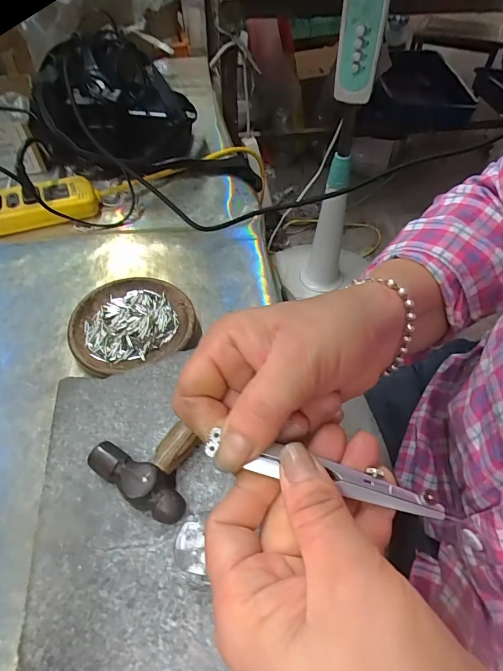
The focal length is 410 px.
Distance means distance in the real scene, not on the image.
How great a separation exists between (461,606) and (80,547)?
0.897 ft

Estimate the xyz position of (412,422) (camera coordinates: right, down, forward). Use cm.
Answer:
(16.5, 8.9, 41.7)

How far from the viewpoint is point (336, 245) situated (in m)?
1.249

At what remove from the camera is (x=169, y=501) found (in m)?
0.226

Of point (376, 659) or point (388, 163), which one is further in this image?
point (388, 163)

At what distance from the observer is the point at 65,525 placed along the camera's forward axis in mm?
234

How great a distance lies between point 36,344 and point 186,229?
0.204m

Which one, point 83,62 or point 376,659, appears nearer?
point 376,659

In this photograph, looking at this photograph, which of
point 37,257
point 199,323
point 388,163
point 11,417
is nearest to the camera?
point 11,417

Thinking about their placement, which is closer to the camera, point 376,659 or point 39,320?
point 376,659

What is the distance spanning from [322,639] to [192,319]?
28.8 cm

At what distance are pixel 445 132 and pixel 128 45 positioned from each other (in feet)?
3.985

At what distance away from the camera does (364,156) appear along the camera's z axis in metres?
1.397

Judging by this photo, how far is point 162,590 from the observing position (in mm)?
216

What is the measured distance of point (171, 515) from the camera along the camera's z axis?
0.224 meters

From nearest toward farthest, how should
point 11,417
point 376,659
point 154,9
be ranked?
point 376,659 < point 11,417 < point 154,9

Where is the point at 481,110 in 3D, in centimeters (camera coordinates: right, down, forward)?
(74.4, -72.8, 131.7)

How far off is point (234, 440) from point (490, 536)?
0.175 meters

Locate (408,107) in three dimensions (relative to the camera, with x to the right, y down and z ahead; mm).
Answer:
(501, -728, 1298)

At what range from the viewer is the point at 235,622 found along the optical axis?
0.136 meters

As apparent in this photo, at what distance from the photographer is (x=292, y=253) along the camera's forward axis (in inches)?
46.26

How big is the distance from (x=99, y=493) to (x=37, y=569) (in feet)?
0.155

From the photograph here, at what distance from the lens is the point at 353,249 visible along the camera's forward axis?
1.265 meters
